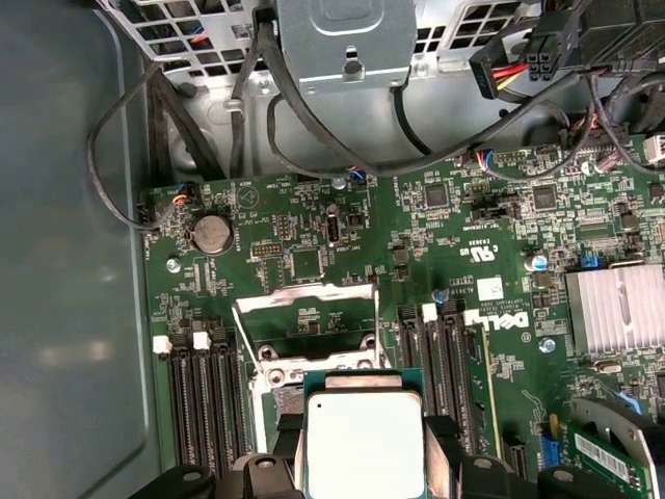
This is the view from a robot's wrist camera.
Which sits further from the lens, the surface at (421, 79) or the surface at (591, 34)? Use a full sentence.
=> Of the surface at (591, 34) and the surface at (421, 79), the more remote from the camera is the surface at (421, 79).
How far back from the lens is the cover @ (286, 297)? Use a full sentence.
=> Seen from the camera, the cover @ (286, 297) lies at a depth of 0.220 m.
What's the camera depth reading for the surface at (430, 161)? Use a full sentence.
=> Seen from the camera, the surface at (430, 161) lies at a depth of 0.216 m.
